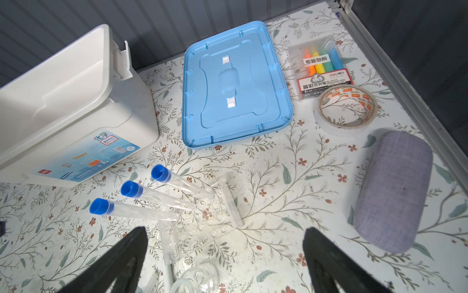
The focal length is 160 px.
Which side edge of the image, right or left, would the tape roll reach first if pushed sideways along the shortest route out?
right

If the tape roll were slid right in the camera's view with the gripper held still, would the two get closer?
no

